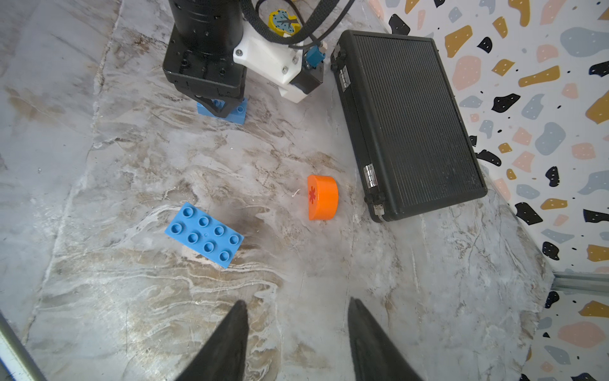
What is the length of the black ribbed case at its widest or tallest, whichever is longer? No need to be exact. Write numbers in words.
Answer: Twenty-nine centimetres
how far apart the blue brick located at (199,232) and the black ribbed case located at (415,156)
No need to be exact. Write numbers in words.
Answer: Thirty-one centimetres
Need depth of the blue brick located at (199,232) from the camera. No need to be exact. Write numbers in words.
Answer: Twenty centimetres
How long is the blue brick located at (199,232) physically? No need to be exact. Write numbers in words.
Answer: Six centimetres
